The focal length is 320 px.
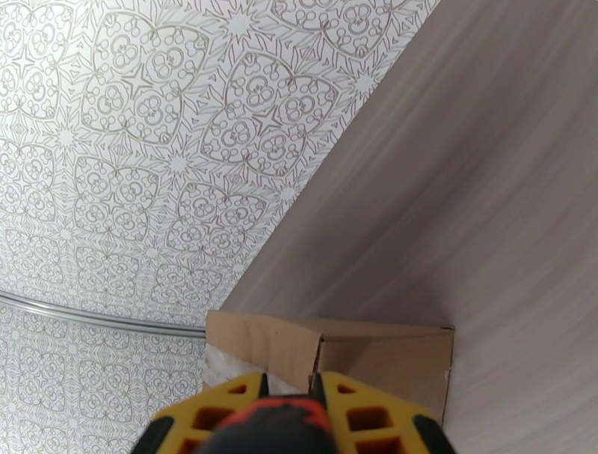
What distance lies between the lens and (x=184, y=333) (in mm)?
889

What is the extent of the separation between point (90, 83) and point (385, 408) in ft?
1.595

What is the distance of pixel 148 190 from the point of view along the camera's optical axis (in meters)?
0.505

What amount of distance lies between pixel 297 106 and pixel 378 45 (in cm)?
15.6

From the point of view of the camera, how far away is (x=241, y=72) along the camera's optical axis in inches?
15.26

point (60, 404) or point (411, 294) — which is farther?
point (60, 404)

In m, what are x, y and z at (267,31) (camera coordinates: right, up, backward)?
(-0.036, 0.258, -0.348)

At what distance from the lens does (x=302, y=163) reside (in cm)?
53.2

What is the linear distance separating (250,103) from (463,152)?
29.9 cm

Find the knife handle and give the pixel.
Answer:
(276,421)

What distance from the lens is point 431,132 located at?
31.8 centimetres

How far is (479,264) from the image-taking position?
24.5cm

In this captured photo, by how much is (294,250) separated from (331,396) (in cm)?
45.9

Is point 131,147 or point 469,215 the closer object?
point 469,215

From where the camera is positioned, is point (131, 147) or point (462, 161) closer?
point (462, 161)

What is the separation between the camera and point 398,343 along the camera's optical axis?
0.202 m

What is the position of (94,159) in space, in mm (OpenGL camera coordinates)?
(-334, 116, -430)

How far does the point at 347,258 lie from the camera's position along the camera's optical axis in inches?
16.22
